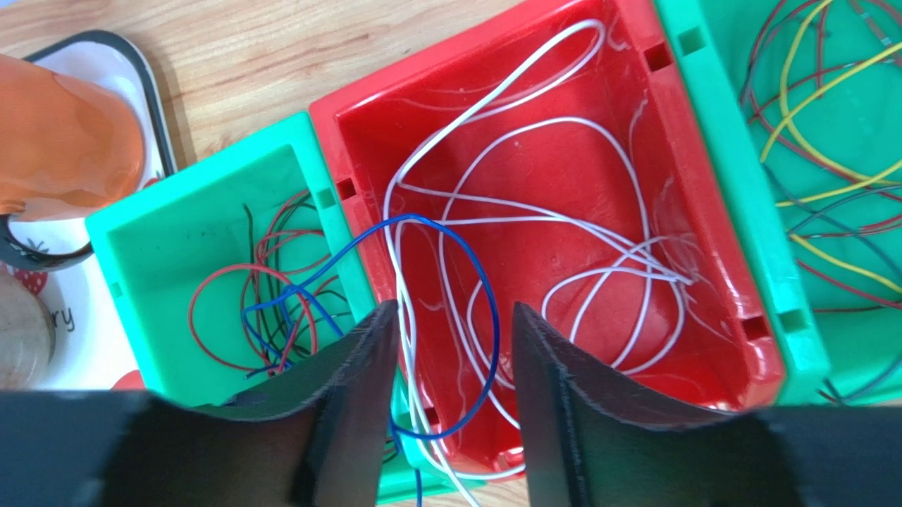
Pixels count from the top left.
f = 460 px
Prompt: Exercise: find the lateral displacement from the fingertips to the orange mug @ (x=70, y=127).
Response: Around 202 millimeters left.

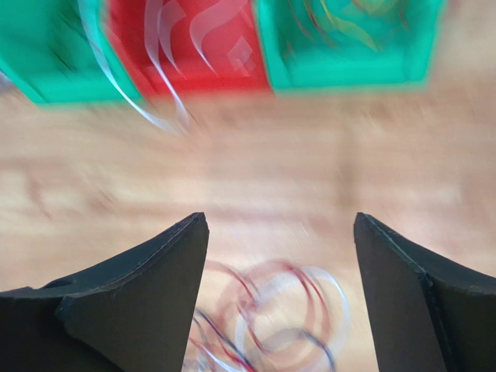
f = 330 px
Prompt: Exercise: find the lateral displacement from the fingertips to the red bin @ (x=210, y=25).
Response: Around 64 millimeters left.

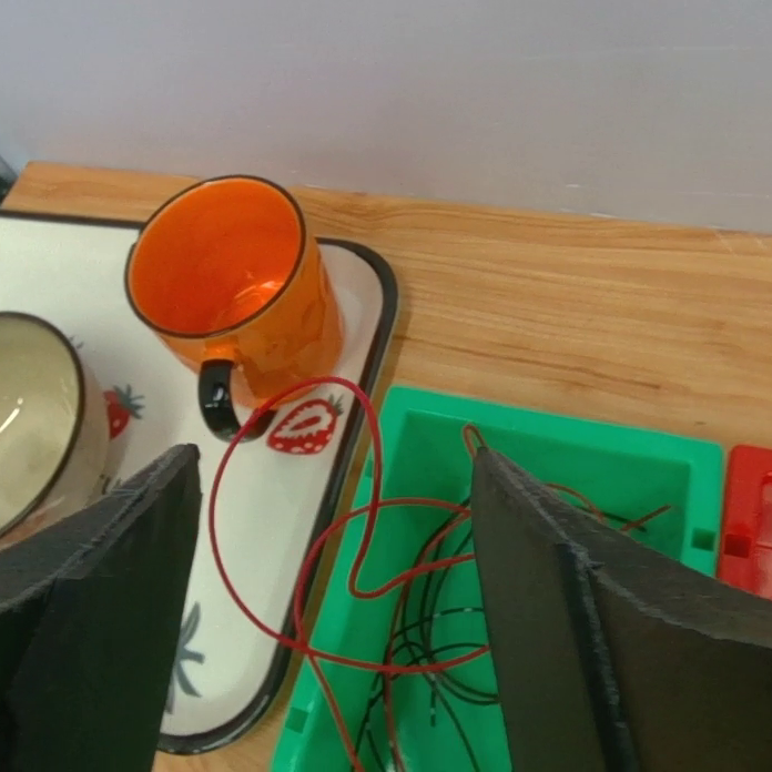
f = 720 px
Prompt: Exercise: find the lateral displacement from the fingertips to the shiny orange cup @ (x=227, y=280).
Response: Around 61 millimeters left.

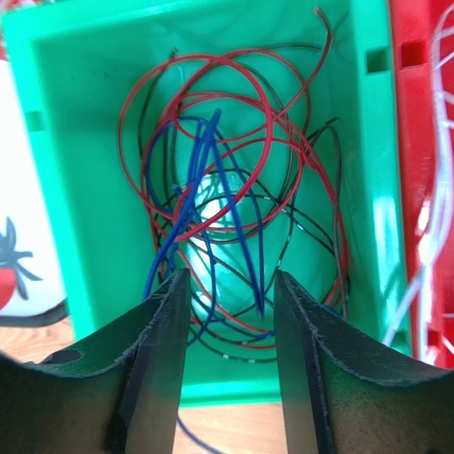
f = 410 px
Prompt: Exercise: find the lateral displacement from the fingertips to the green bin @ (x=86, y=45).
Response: Around 50 millimeters left.

